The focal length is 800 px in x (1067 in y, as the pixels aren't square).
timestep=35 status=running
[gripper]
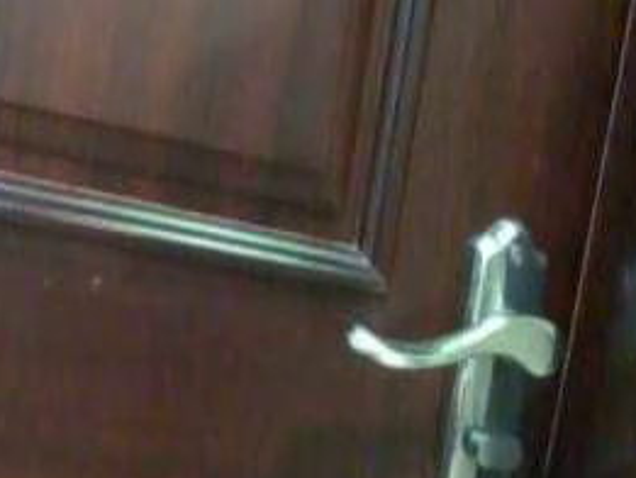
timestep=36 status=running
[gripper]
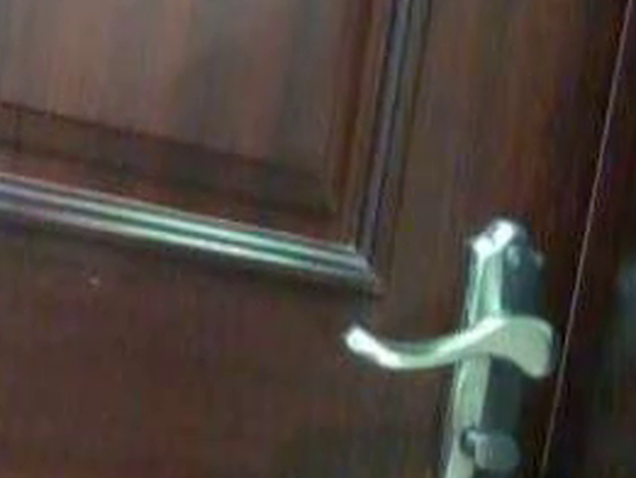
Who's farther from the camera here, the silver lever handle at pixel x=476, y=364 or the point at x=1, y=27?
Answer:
the silver lever handle at pixel x=476, y=364
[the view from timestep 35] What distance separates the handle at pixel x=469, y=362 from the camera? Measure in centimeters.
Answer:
approx. 49.9 cm
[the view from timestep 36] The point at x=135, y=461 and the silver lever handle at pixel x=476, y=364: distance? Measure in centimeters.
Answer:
approx. 20.7 cm
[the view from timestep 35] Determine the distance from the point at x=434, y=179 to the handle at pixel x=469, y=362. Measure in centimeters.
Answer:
approx. 8.4 cm
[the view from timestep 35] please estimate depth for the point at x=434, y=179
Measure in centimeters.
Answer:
approx. 50.7 cm
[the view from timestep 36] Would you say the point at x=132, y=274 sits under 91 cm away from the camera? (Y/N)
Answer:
Y
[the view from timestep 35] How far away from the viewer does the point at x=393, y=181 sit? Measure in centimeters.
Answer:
approx. 50.0 cm
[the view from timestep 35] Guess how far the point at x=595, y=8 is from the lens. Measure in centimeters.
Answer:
approx. 52.9 cm
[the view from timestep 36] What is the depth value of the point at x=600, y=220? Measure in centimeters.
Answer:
approx. 52.0 cm
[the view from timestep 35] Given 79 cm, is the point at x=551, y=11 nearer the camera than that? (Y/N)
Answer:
Y
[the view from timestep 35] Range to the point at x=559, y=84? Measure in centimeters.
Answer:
approx. 52.6 cm
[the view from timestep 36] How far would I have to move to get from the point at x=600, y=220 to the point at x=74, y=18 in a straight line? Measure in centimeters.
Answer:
approx. 32.0 cm
